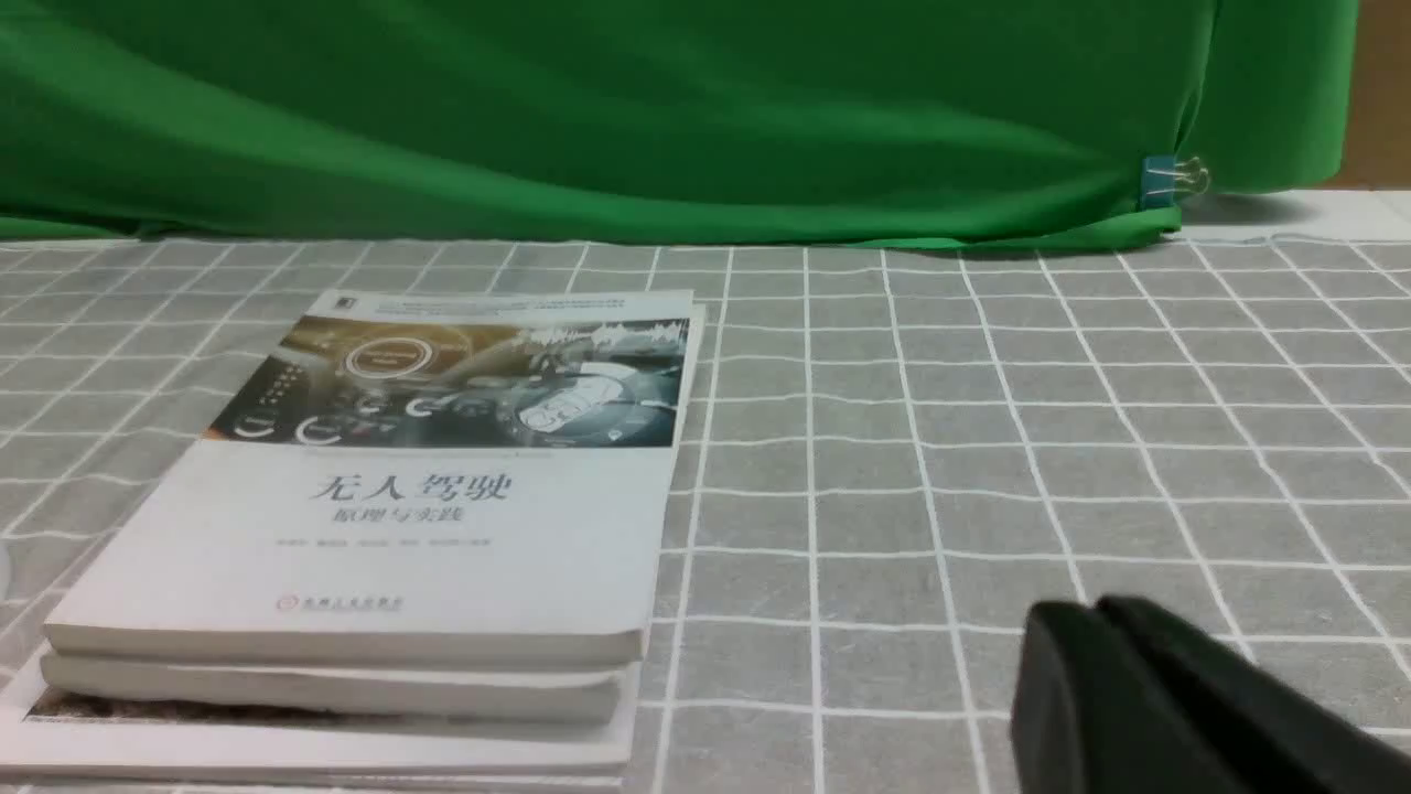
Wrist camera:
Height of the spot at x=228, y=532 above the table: 34 mm.
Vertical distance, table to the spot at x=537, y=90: 94 mm.
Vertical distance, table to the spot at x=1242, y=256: 0 mm.
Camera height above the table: 250 mm.
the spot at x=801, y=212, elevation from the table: 16 mm.
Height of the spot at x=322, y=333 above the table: 37 mm.
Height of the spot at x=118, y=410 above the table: 0 mm.
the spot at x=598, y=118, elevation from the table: 76 mm.
